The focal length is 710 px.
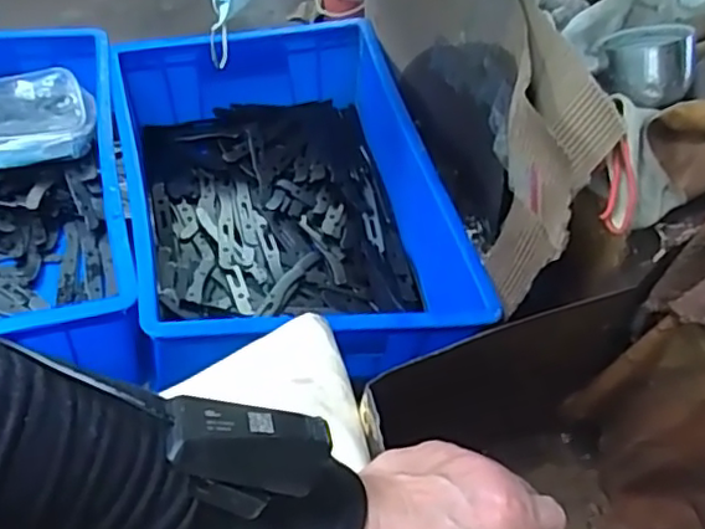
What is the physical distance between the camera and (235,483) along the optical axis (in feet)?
0.995

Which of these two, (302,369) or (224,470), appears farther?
(302,369)

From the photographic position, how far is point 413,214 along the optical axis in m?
0.712

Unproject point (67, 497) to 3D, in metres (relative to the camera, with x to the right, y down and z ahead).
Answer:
(-0.117, 0.096, 0.288)

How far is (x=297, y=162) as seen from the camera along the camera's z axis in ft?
2.720

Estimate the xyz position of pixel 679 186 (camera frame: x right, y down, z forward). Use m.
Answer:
(0.228, -0.055, 0.512)

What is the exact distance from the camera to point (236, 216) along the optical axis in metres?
0.779

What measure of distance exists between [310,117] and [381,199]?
152 millimetres

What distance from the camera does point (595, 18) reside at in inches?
21.84

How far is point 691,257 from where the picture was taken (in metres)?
0.529

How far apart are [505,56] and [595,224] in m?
0.158

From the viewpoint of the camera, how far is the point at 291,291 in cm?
72.8

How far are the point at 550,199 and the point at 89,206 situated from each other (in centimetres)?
48.5

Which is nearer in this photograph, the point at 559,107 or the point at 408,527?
the point at 408,527

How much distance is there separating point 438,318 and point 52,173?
44.9 cm

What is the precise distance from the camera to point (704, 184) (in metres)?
0.516

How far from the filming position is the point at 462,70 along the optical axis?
0.667 meters

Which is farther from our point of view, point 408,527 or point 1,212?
point 1,212

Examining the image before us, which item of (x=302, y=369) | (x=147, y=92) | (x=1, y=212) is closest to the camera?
(x=302, y=369)

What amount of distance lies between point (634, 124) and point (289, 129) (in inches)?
17.61

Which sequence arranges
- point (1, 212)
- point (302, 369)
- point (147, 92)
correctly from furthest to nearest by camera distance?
point (147, 92), point (1, 212), point (302, 369)

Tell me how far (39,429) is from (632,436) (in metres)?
0.452

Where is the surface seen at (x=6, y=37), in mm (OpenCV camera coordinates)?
(-377, -247, 749)
